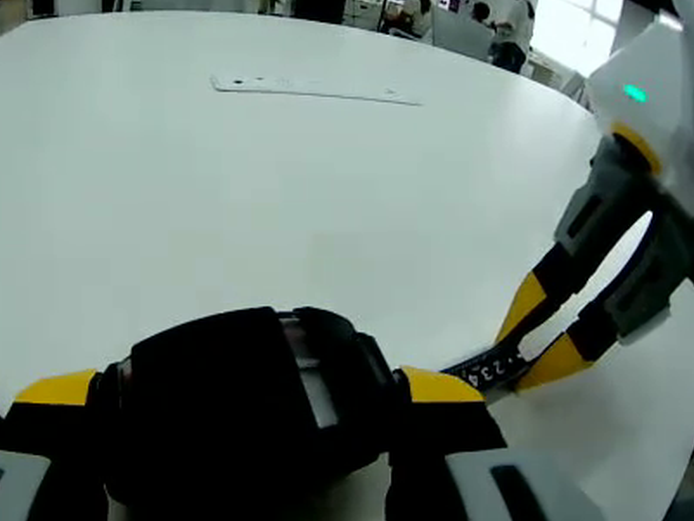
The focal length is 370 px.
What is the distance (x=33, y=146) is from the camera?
0.204 m

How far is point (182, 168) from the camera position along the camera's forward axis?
239 mm

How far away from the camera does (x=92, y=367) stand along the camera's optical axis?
0.126 metres

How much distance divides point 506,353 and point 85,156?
31.7cm

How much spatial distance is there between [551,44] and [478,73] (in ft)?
18.392

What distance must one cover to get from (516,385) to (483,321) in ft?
0.161

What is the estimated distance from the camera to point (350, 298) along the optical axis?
0.665 ft

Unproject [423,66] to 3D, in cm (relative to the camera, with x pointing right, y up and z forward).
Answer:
(19.1, 42.0, 72.5)

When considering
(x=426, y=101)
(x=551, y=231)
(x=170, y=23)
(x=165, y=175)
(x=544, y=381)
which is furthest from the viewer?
(x=170, y=23)

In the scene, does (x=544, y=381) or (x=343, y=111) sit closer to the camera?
(x=544, y=381)

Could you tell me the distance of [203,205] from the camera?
0.719ft

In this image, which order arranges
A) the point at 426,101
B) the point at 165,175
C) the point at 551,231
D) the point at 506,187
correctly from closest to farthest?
1. the point at 165,175
2. the point at 551,231
3. the point at 506,187
4. the point at 426,101

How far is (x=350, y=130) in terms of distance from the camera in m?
0.358

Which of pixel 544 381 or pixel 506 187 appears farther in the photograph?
pixel 506 187

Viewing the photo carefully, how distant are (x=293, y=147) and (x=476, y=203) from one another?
0.177 meters

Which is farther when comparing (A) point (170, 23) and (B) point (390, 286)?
(A) point (170, 23)

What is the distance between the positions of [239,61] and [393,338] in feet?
1.461

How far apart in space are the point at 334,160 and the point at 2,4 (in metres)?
6.085

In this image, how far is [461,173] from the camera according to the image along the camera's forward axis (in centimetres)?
36.2

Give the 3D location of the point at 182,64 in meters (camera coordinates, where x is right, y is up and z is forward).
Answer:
(-0.209, 0.258, 0.394)

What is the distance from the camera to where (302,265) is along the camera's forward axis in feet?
0.684

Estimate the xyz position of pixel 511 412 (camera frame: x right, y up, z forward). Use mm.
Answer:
(96, -86, 178)

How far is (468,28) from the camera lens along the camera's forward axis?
1429 millimetres
